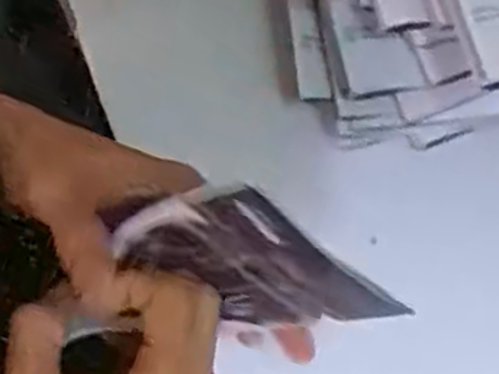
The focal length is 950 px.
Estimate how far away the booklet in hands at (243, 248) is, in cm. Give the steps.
Opposite edges: (111, 226), (411, 313)
Actual size ≈ 12.4 cm
Size in the image = √((411 - 111)² + (313 - 226)²) = 312 px
Depth = focal length × actual size / size in the image = 950 × 12.4 / 312 = 37.8 cm
